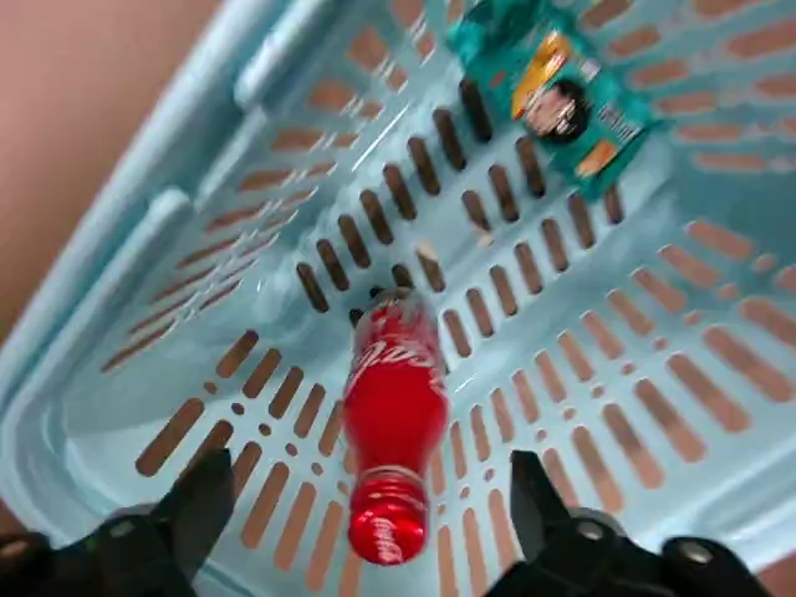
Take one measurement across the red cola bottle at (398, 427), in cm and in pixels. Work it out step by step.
Actual size ≈ 4.2 cm
Opposite edges: (345, 427), (444, 427)
Size in pixels = 444 - 345 = 99 px
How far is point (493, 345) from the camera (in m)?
0.331
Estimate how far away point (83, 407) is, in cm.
18.2
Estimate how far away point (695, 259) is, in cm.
25.3
